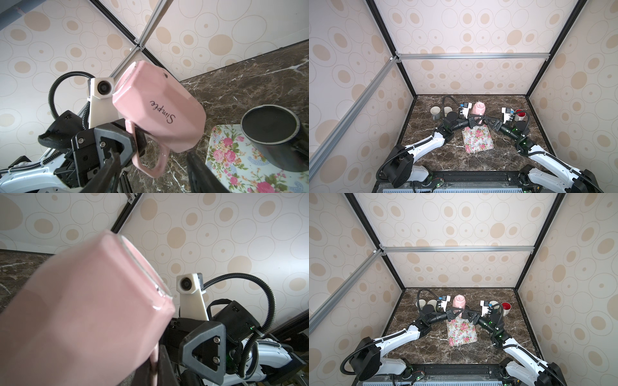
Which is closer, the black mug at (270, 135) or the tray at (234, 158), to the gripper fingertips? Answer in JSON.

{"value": "black mug"}

